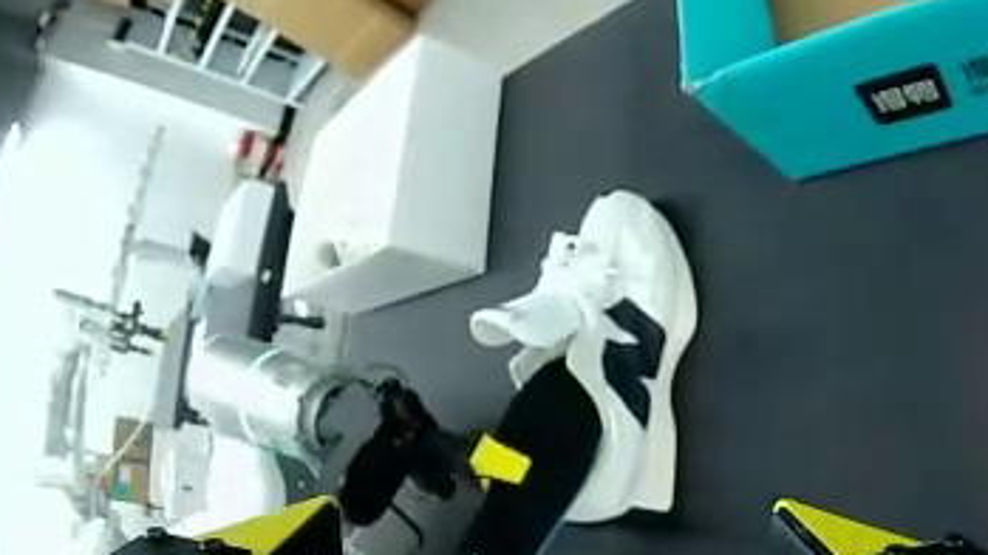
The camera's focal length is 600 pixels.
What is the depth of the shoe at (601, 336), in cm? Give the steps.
Physical size ≈ 22.4 cm
Edges: (553, 241), (673, 479)
Size in pixels = sqrt((673 - 553)^2 + (479 - 241)^2) = 267 px
Distance from the camera = focal length * physical size / size in pixels = 600 * 22.4 / 267 = 50.3 cm
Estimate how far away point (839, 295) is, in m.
0.41
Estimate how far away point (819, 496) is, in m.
0.38
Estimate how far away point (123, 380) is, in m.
3.50
